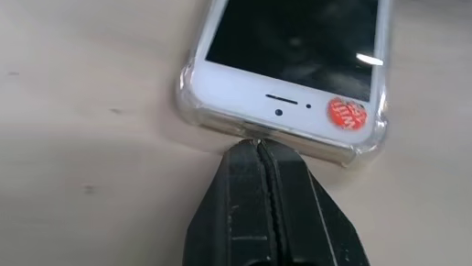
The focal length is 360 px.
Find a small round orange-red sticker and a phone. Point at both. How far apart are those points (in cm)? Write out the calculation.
Small round orange-red sticker: pixel (347, 115), depth ≈ 10.1 cm
Phone: pixel (288, 64), depth ≈ 10.7 cm
Difference across the image ≈ 2.2 cm
Depth difference = 10.7 - 10.1 = 0.6 cm
Total distance = √(difference across the image² + depth difference²) = √(2.2² + 0.6²) = 2.3 cm
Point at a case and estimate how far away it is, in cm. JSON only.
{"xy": [347, 155], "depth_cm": 9.8}
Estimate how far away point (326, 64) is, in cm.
10.8
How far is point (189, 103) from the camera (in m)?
0.100
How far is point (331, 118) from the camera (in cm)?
10.1
